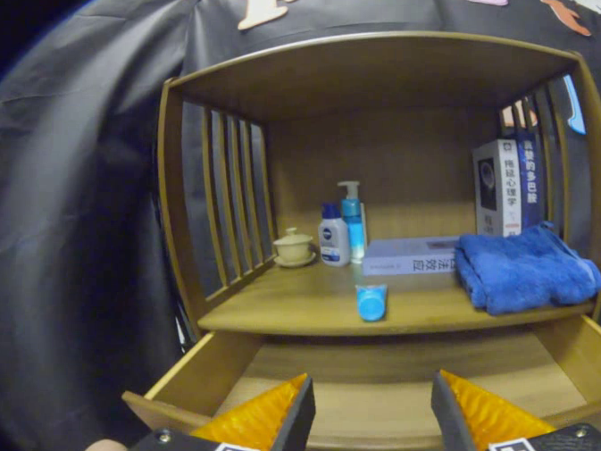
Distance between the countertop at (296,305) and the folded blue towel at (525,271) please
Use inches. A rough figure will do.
12 in
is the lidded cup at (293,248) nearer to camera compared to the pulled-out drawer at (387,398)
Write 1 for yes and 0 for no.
0
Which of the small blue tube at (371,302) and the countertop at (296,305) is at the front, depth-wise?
the small blue tube
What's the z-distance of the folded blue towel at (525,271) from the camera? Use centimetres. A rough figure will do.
24 cm
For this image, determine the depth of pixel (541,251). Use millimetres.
288 mm
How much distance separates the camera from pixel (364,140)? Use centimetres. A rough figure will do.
61 cm
